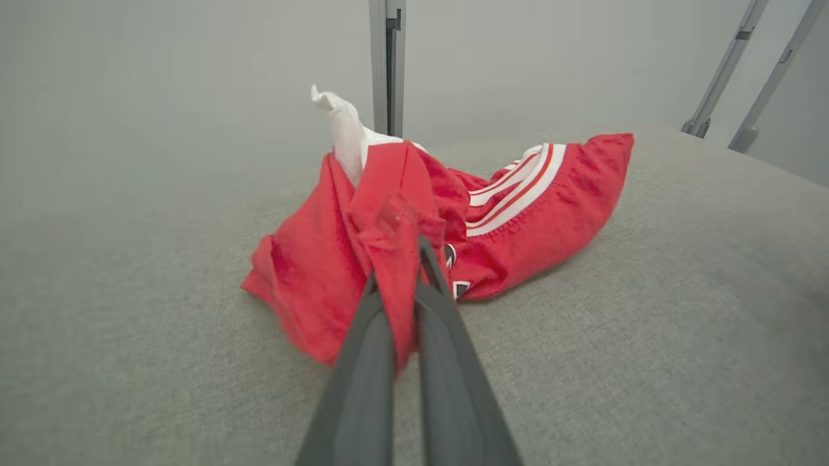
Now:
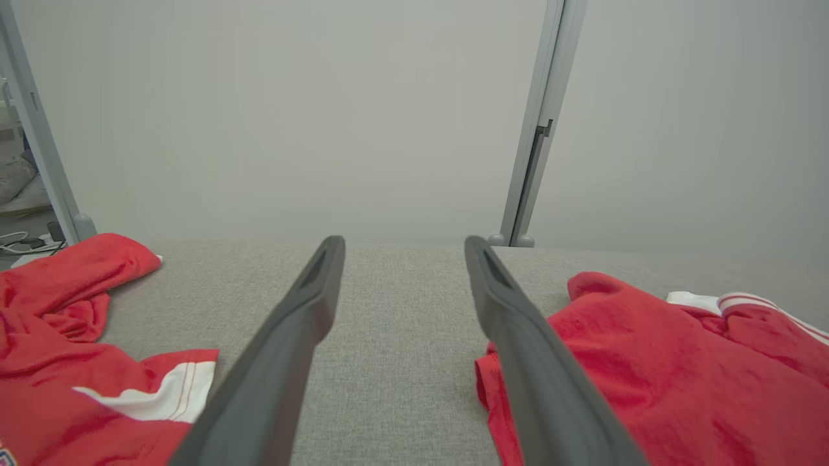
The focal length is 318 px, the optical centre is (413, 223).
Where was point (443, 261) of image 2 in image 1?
[291, 185]
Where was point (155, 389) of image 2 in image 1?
out of view
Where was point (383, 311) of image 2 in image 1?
[204, 260]
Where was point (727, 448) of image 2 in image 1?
moved
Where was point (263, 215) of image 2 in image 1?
[78, 187]
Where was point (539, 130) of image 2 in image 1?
[390, 24]
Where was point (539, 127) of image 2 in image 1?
[388, 19]
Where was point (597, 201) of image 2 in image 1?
[466, 97]
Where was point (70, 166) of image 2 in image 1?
out of view
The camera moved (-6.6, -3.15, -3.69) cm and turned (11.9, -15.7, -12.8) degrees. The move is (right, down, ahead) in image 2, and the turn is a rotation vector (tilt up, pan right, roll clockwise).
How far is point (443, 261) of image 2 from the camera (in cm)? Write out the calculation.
Same point in image 1: (291, 185)
Lens distortion: small
With the camera's turn undone = (291, 185) rotated by (-11.9, 15.7, 12.8) degrees = (387, 236)
Parallax in x = 387 - 443 = -56 px
Pixels from centre = 387 - 413 = -26 px
Depth = (focal length * move right - pixels from centre * move ahead) / parallax = (318 * (-6.6) - (-26) * (-3.69)) / (-56) = (-2098.8 - 95.94) / (-56) = -2194.74 / (-56) = 39.2 cm
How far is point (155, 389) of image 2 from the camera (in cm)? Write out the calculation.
Same point in image 1: out of view, so can't triangulate
Estimated depth: about 19.9 cm
